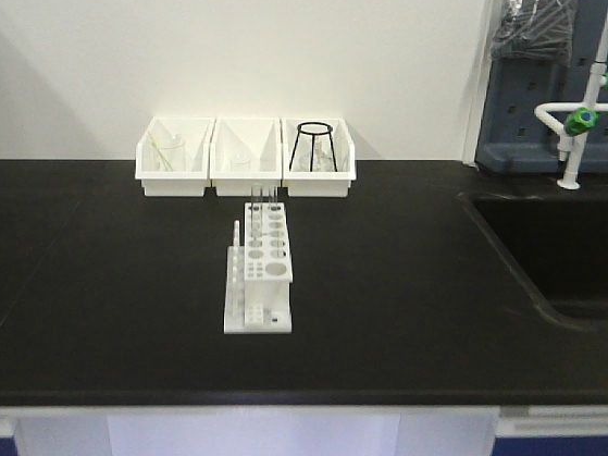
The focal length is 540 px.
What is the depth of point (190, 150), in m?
1.316
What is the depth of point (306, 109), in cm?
128.4
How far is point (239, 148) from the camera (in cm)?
132.3
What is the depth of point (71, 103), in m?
1.295
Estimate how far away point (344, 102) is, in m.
1.277
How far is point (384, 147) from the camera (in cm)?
131.9
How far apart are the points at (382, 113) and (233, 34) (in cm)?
39.8
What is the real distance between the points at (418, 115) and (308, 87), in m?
0.277
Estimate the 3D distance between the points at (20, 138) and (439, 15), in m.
1.046
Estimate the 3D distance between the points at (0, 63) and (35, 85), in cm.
8.9
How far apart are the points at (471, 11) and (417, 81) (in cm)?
18.7
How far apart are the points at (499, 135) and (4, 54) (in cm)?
118.7
